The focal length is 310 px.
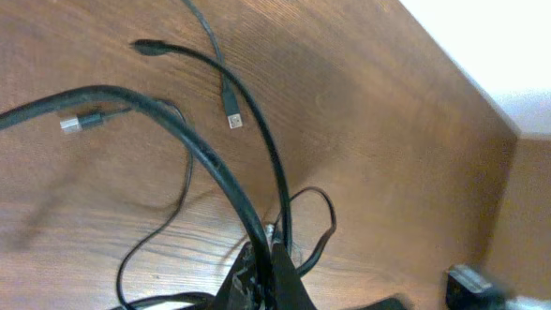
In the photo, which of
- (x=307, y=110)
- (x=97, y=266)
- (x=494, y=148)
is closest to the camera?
(x=97, y=266)

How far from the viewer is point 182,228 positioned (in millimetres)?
304

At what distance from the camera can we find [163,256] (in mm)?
297

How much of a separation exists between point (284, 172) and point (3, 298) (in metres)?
0.27

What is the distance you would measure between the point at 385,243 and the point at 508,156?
1.667ft

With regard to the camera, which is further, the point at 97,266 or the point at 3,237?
the point at 97,266

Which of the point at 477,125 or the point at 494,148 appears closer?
the point at 477,125

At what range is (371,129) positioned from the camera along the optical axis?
0.45 m

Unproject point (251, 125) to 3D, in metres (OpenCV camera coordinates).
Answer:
(-0.027, -0.033, 0.334)

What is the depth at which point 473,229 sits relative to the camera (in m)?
0.71

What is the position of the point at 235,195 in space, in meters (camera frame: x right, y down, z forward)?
(-0.011, 0.011, 0.087)

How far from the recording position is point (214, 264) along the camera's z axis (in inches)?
13.02

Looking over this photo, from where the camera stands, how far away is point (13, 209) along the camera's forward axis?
8.85 inches

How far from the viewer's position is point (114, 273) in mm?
273

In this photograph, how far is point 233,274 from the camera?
7.2 centimetres

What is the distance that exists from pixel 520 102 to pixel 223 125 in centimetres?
65.3

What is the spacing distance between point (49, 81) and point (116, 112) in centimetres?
5.2

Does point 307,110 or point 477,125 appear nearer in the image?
point 307,110

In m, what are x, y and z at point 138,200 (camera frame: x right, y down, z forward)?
(-0.126, 0.042, 0.276)

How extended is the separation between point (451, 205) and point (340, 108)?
0.39 meters

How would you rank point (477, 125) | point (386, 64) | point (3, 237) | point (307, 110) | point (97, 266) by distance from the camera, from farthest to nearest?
point (477, 125) > point (386, 64) > point (307, 110) > point (97, 266) > point (3, 237)

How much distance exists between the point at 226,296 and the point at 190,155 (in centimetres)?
24.7

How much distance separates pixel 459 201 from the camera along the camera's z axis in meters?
0.65
